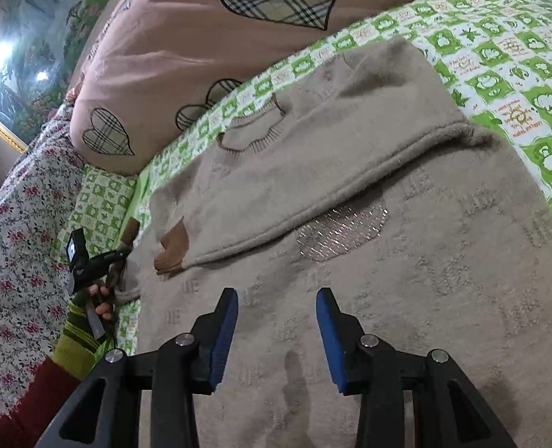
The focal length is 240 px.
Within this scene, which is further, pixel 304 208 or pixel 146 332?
pixel 146 332

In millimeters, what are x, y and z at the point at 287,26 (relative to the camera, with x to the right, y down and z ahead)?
(21, -356, 331)

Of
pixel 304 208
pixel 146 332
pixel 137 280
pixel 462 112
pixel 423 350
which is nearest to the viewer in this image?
pixel 423 350

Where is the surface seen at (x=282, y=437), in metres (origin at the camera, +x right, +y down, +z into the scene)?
(0.005, 0.144, 0.118)

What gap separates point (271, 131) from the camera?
0.305 meters

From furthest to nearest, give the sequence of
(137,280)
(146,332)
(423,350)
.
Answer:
(137,280)
(146,332)
(423,350)

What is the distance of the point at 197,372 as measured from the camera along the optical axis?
0.215 ft

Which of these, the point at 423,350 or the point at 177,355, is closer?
the point at 177,355

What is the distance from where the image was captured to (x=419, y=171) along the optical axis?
5.73 inches

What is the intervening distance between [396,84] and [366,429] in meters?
0.265

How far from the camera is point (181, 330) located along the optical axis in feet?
0.800

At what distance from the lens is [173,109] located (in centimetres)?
48.2

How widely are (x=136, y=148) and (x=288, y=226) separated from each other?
0.602 metres

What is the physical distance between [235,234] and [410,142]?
0.185 metres

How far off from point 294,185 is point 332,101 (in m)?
0.113

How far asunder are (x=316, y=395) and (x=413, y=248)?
0.360 ft

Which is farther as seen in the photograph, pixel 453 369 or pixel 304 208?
pixel 304 208

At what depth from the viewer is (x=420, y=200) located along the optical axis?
13.8 cm

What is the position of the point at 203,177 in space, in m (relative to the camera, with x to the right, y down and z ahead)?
(-0.112, -0.073, 0.362)

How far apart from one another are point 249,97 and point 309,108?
0.178 metres

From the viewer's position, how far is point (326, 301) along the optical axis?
0.345 ft

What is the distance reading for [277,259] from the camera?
20.9 centimetres

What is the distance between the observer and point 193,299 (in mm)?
257
